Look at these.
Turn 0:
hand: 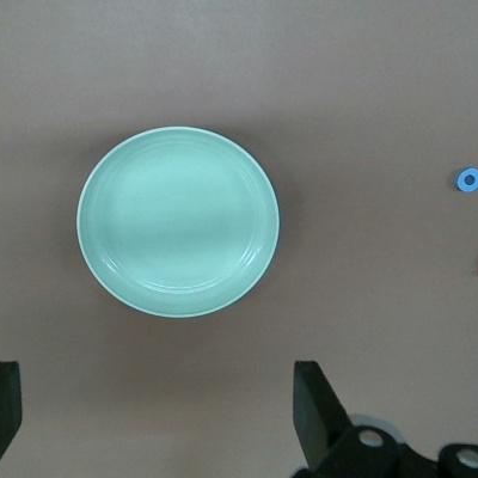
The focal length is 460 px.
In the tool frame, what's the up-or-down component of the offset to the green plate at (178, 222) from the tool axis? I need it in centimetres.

up: 0.8 centimetres

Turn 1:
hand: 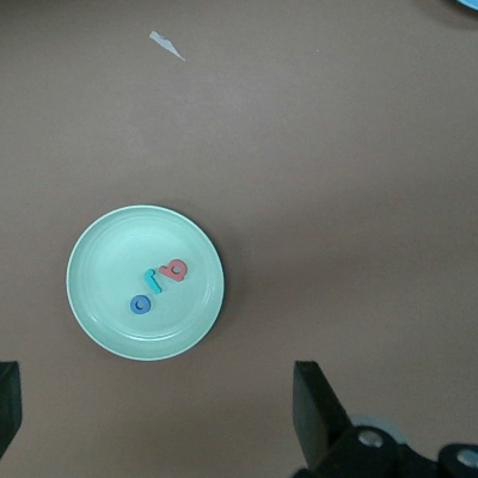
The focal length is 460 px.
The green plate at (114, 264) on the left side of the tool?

yes

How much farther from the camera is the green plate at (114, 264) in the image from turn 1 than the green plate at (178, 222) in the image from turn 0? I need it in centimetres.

12.1 centimetres

